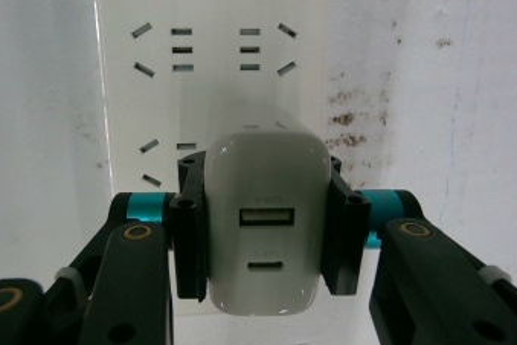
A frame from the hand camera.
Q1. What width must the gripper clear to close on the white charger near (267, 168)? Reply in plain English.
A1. Measured across, the white charger near (267, 168) comes to 1.2 inches.

